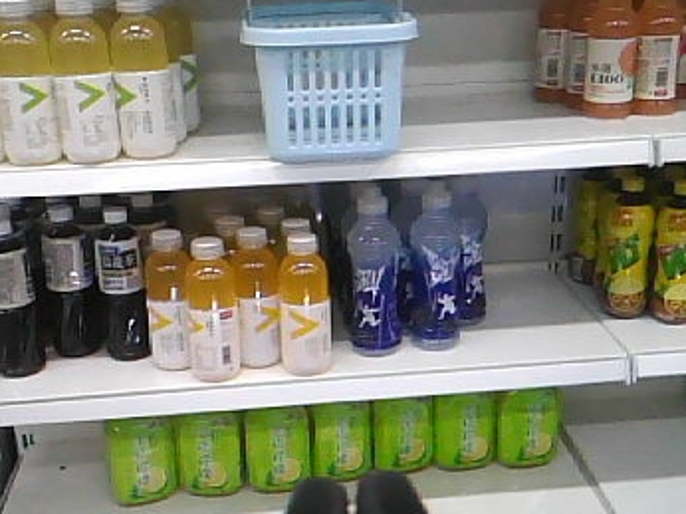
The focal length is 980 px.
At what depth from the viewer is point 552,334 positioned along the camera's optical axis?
1333 millimetres

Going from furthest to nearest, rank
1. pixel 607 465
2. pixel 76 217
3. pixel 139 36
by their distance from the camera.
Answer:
pixel 607 465, pixel 76 217, pixel 139 36

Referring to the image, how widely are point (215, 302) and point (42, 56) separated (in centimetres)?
33.9

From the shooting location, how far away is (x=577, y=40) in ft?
4.424

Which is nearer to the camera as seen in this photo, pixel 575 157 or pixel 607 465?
pixel 575 157

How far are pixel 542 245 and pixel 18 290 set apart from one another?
0.818m

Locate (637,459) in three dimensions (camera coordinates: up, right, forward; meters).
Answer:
(-0.319, 0.461, 1.524)

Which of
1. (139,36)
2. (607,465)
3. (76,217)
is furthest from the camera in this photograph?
(607,465)

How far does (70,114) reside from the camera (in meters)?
1.094

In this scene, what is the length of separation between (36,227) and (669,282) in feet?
2.835

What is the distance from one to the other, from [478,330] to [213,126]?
456 mm

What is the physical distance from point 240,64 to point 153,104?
1.156 feet

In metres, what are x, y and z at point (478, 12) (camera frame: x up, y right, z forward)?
(0.365, 0.203, 1.487)

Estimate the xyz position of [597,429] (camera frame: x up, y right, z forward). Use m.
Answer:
(-0.286, 0.420, 1.603)

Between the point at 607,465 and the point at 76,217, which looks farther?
the point at 607,465

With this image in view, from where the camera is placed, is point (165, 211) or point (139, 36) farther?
point (165, 211)

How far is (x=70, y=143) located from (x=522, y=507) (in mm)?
795

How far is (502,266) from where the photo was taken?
1.570 metres

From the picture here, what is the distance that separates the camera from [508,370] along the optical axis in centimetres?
125.2

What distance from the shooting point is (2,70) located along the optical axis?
1.081m

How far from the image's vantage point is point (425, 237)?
1258mm

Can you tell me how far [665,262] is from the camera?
137.7cm

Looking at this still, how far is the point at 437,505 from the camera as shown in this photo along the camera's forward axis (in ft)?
4.542
